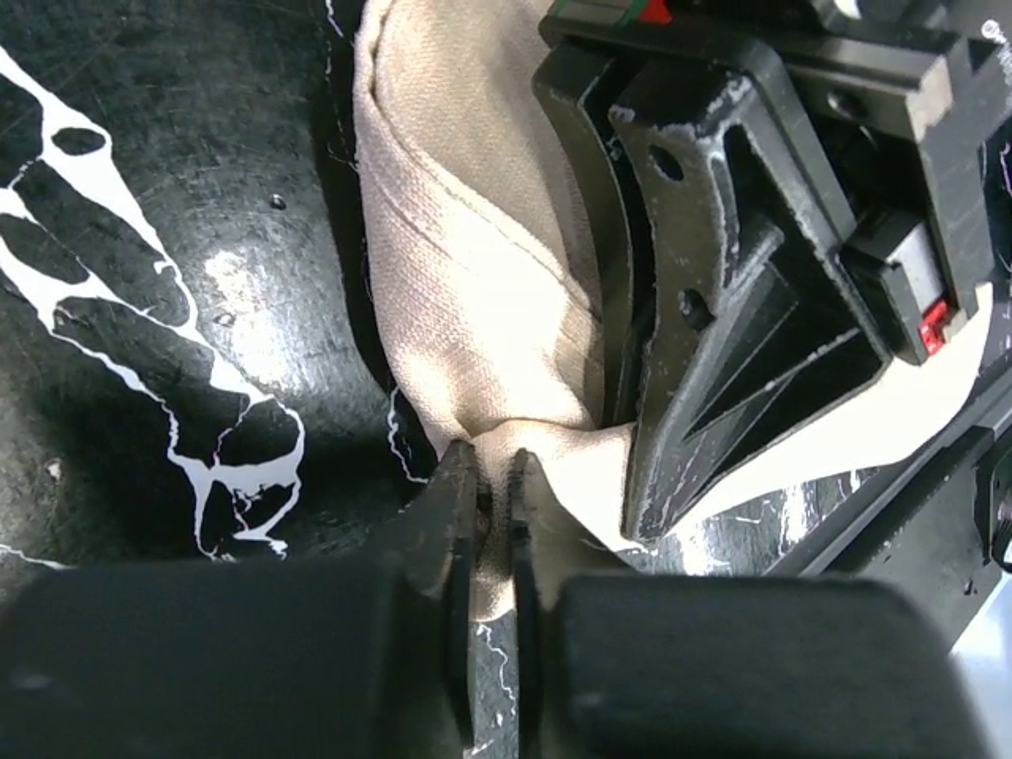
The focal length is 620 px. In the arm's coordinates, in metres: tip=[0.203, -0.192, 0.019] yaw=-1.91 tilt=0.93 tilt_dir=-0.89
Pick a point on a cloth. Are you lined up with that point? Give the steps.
Cloth: pixel (483, 269)
Where the gripper would land if it went straight down: (500, 465)
Offset right in the image ≈ -0.010 m
Offset up in the image ≈ 0.045 m
Image right, in the arm's axes = (cos(yaw), sin(yaw)) = (cos(-1.91), sin(-1.91)) = (-0.333, -0.943)
Image up, in the arm's axes = (-sin(yaw), cos(yaw)) = (0.943, -0.333)
Move = offset right × image right + offset up × image up = -0.010 × (-0.333, -0.943) + 0.045 × (0.943, -0.333) = (0.046, -0.006) m
Target = tip + move = (0.203, -0.192) + (0.046, -0.006) = (0.249, -0.198) m
Length of the move = √(0.046² + (-0.006)²) = 0.046 m
Lined up (within 0.02 m)? 0.046 ≥ 0.02, so no
